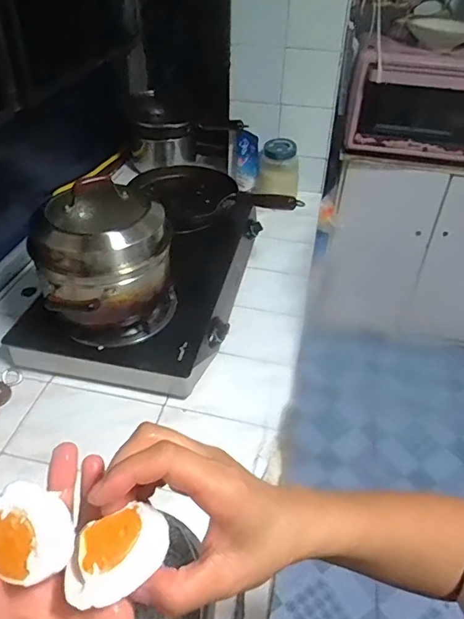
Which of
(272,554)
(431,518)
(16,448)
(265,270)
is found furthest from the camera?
(265,270)

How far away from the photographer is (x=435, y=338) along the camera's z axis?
6.583 ft

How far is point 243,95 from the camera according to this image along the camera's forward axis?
1299mm

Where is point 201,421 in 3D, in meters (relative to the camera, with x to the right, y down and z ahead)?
(-0.052, 0.193, 0.851)

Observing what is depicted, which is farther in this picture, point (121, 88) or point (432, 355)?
point (432, 355)

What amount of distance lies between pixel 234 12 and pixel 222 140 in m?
0.340

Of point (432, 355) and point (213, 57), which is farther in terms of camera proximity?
point (432, 355)

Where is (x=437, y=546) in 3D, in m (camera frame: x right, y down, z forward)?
(0.157, 0.180, 0.380)

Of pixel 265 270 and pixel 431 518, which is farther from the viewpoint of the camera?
pixel 265 270

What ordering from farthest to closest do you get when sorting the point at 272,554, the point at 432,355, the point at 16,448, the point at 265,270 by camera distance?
the point at 432,355, the point at 265,270, the point at 16,448, the point at 272,554

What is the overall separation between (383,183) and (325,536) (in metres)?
1.471

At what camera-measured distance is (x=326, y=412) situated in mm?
1710

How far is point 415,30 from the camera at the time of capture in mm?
1598

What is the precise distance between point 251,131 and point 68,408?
2.958 ft

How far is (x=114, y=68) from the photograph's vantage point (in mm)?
1348

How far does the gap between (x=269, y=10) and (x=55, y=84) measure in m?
0.626

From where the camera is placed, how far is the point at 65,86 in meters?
1.330

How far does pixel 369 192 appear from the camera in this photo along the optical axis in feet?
5.372

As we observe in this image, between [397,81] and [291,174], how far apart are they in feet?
1.770

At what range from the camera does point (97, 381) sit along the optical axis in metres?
0.889

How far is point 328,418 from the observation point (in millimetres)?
1694

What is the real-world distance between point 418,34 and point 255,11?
0.794 metres

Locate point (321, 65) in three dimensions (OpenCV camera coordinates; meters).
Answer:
(0.226, -0.616, 1.167)
